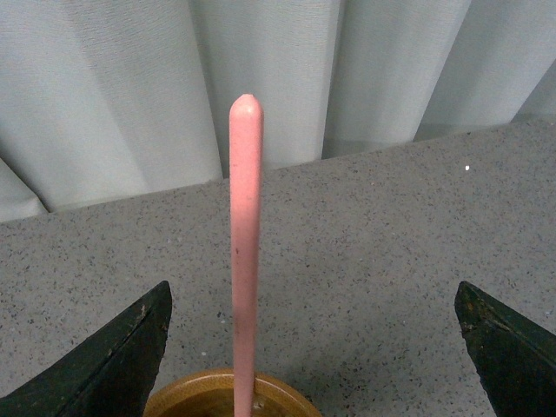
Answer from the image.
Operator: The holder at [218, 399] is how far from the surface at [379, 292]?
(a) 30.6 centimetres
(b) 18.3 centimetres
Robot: (b)
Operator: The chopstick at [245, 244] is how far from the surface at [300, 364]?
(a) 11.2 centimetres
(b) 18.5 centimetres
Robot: (b)
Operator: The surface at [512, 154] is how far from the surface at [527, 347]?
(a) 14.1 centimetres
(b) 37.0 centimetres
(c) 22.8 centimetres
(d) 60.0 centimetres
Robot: (b)
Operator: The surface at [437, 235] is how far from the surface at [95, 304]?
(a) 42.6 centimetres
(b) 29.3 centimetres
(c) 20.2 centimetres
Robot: (b)
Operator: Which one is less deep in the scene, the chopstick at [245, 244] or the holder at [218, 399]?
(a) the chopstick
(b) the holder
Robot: (a)
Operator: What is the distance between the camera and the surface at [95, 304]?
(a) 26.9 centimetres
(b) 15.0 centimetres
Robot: (a)
